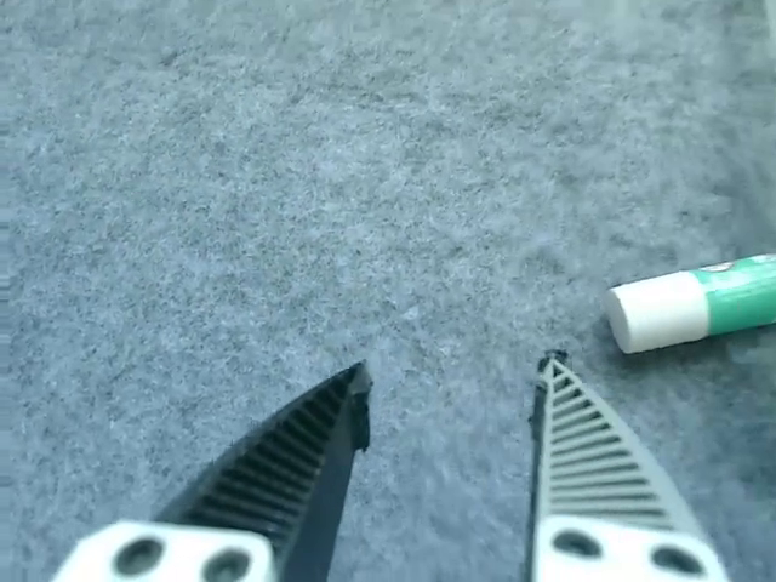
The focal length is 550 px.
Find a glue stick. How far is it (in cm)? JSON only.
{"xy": [685, 306], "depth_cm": 15.3}
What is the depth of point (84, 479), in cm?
18.7
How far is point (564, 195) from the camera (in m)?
0.19
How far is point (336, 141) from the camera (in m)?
0.21
